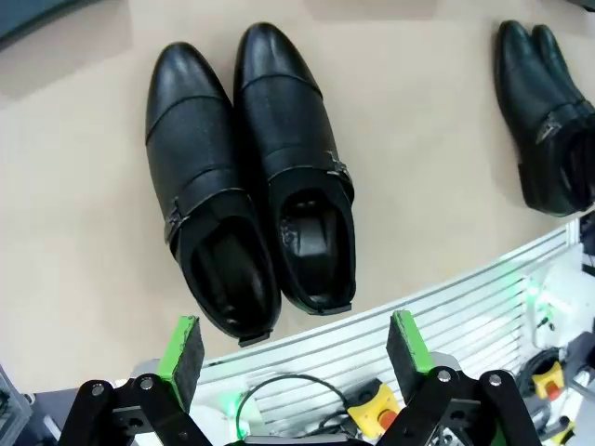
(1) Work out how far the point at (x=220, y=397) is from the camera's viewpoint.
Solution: 49.1 centimetres
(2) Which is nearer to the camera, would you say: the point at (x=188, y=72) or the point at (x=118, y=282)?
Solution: the point at (x=188, y=72)
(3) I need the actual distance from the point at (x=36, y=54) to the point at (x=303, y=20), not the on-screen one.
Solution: 29.9 centimetres
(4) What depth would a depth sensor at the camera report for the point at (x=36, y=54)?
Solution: 25.2 centimetres
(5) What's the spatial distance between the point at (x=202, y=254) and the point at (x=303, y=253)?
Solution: 8.1 centimetres
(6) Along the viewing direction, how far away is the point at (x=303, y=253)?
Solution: 27.2 centimetres
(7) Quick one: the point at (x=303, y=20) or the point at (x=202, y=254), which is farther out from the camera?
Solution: the point at (x=303, y=20)
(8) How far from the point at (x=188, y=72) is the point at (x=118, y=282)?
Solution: 21.7 centimetres
